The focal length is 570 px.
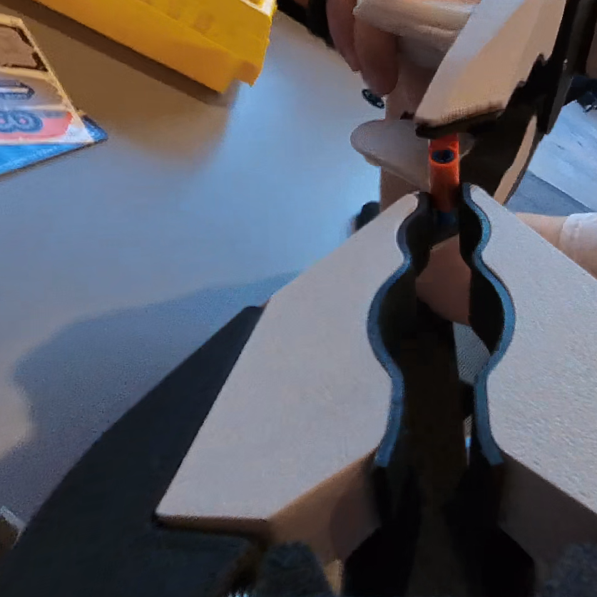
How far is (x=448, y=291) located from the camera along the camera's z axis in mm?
458

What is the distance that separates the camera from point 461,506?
1.314 ft

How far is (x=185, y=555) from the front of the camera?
69 millimetres

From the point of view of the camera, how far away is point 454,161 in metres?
0.128

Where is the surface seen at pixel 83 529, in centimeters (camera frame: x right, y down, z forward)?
(-2.1, 2.5, 7.5)

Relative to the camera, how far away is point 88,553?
0.072 metres

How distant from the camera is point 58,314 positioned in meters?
0.384

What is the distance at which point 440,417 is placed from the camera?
440 mm

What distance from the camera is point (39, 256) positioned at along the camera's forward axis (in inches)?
15.76

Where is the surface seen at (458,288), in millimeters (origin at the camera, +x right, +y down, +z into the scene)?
(135, -8, 450)

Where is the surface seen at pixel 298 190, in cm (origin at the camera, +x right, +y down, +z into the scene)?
(1.0, -10.3, 55.0)

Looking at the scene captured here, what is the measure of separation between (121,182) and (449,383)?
0.291 m

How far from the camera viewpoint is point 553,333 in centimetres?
8.2
